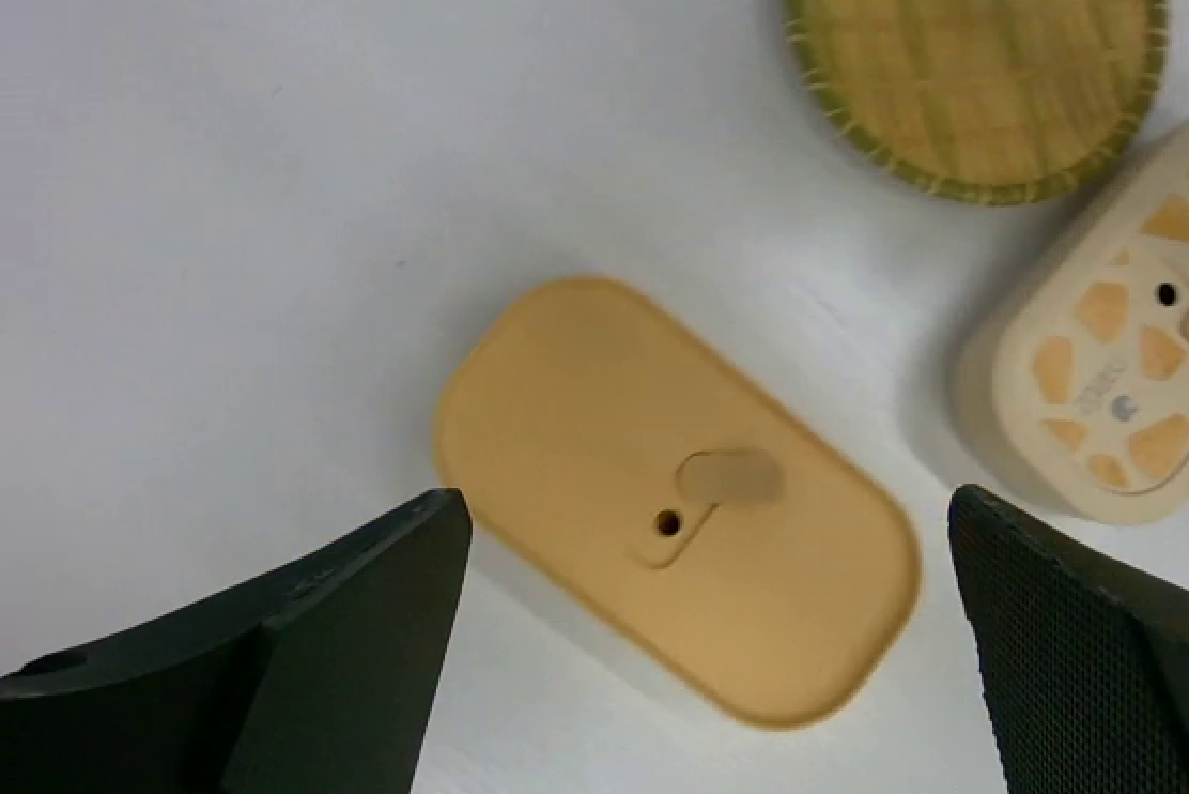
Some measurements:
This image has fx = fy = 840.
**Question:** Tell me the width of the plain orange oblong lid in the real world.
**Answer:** 3.9 inches

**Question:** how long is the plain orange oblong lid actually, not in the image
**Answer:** 7.3 inches

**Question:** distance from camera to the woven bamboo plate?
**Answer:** 14.8 inches

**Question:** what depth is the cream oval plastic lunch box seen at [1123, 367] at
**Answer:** 13.1 inches

